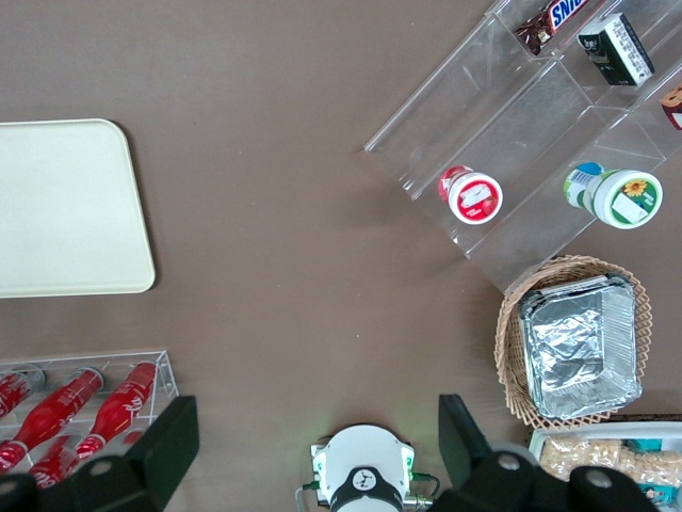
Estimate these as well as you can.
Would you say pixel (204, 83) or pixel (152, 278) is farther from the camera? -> pixel (152, 278)
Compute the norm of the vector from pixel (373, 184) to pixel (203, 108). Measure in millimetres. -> About 253 millimetres apart.
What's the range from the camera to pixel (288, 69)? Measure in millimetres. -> It's 558 millimetres away.
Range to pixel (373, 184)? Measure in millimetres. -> About 607 millimetres.
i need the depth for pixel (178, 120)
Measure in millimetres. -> Its depth is about 577 millimetres.
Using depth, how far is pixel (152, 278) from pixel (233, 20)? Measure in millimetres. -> My estimate is 384 millimetres.
